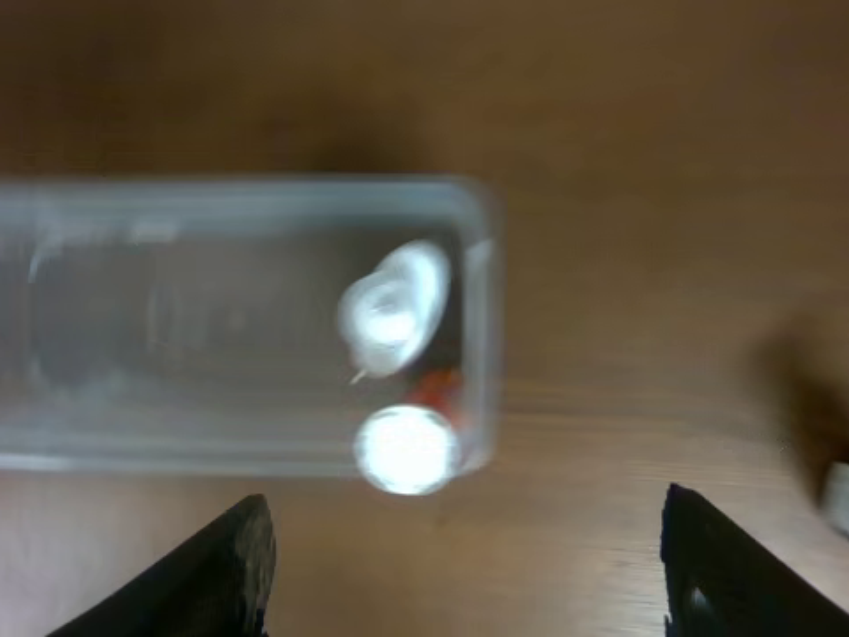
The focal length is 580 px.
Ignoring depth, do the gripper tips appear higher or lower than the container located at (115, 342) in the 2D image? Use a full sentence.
In the 2D image, the gripper tips appear lower than the container located at (115, 342).
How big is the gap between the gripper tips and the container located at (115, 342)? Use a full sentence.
The container located at (115, 342) sits 32.6 centimeters from the gripper's fingertips.
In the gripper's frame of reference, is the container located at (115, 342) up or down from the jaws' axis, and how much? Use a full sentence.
The gripper's vertical error to the container located at (115, 342), expressed in its own frame, is 8.8 centimeters down.
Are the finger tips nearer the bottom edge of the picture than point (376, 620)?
No.
